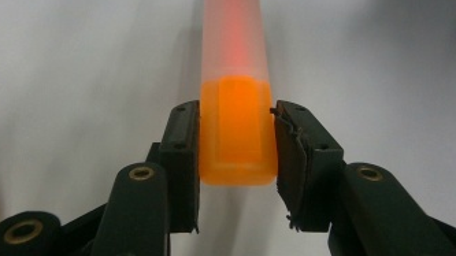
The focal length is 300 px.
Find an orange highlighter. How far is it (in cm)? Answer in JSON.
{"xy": [238, 158], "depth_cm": 8.1}
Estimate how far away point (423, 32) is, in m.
0.18
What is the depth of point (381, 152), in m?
0.15
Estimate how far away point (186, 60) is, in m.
0.17
